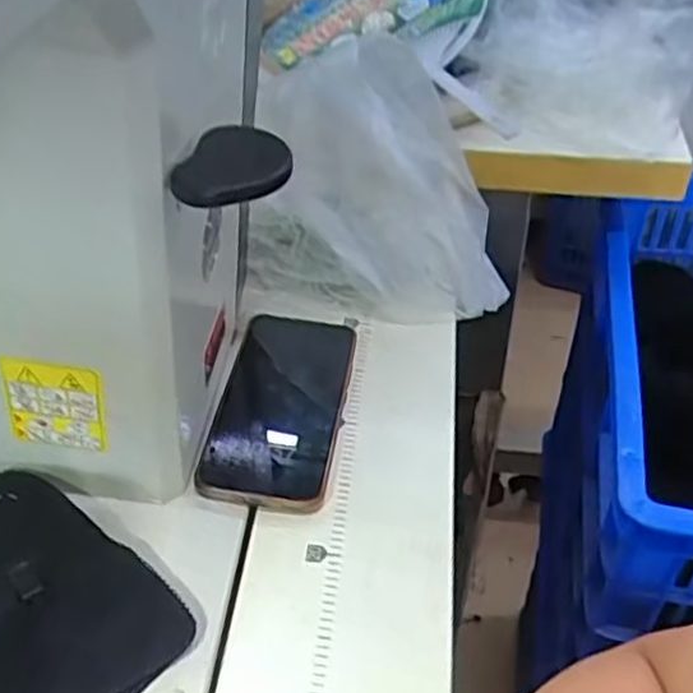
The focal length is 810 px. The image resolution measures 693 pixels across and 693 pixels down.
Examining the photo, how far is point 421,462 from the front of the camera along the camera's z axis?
49.4 centimetres

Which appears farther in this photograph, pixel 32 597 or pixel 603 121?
pixel 603 121

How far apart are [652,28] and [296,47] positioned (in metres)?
0.312

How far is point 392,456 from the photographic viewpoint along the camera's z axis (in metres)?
0.492

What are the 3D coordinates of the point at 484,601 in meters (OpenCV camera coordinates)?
(0.216, 0.400, 1.256)

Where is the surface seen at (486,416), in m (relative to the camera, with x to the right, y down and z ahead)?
(0.191, 0.096, 1.101)

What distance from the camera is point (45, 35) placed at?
282 millimetres

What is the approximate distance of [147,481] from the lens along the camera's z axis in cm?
44.3

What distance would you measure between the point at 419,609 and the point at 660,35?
0.524 m

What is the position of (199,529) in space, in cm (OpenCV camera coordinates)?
(-8.2, 10.2, 45.0)

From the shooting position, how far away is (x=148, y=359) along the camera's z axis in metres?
0.383

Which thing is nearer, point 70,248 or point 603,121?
point 70,248

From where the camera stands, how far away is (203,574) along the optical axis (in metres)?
0.428

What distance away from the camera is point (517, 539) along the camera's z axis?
1.355 meters

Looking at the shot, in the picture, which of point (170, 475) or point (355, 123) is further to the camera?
point (355, 123)

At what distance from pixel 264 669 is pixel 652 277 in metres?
0.658

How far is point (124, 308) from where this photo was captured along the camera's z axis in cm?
36.4

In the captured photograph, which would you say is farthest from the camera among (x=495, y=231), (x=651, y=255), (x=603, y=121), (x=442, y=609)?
(x=495, y=231)

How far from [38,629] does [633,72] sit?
624 millimetres

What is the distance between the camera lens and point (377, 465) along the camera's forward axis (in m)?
0.486

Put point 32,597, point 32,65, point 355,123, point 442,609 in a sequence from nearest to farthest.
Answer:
point 32,65 → point 32,597 → point 442,609 → point 355,123

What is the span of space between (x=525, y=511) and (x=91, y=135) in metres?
1.228

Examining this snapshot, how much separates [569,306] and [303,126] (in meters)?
1.339
